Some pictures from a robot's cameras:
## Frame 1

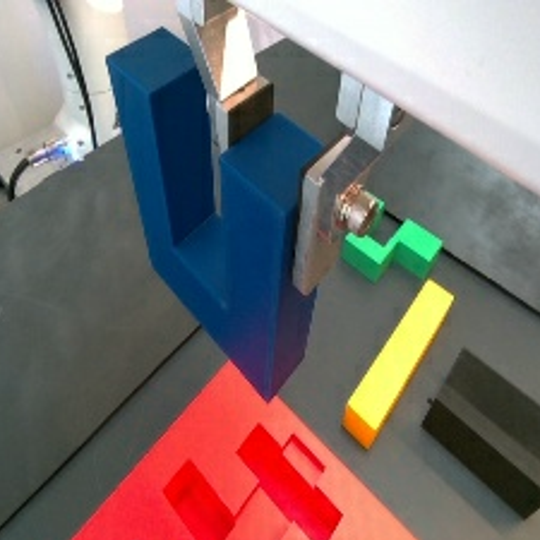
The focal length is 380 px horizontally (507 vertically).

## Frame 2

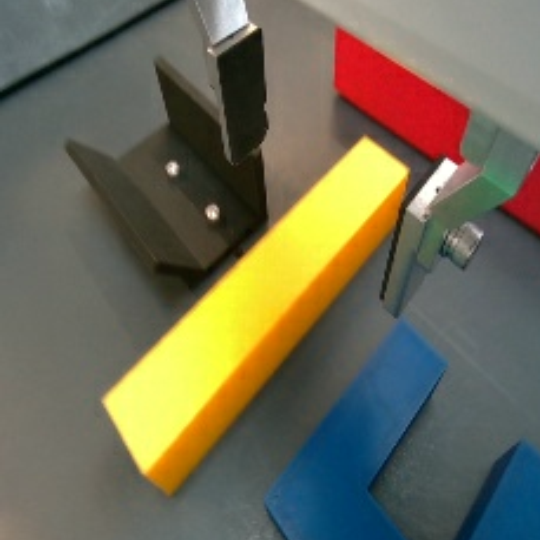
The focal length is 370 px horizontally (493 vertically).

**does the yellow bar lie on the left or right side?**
Left.

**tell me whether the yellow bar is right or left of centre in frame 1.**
Right.

